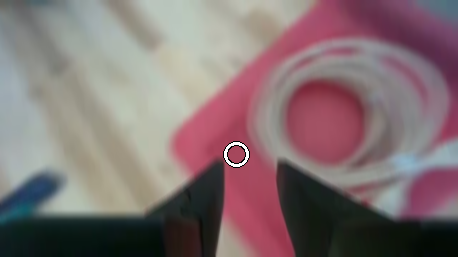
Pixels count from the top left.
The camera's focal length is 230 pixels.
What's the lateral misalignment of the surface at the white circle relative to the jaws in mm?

3 mm left.

